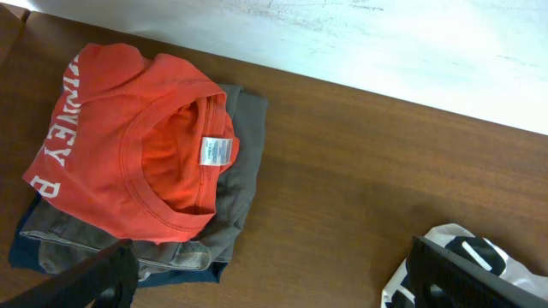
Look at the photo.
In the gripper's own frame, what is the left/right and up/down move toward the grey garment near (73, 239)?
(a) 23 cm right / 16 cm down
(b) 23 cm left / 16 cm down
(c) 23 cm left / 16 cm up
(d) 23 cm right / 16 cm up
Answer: (b)
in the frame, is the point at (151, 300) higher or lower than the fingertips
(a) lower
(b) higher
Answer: (a)
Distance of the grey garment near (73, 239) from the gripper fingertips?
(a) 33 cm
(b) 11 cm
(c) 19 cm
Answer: (a)
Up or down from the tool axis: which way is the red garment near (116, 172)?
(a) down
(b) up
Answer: (a)
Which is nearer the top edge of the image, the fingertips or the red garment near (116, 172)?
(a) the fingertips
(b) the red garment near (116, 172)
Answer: (b)
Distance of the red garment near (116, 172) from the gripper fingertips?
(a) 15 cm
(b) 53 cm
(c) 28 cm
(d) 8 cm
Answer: (c)
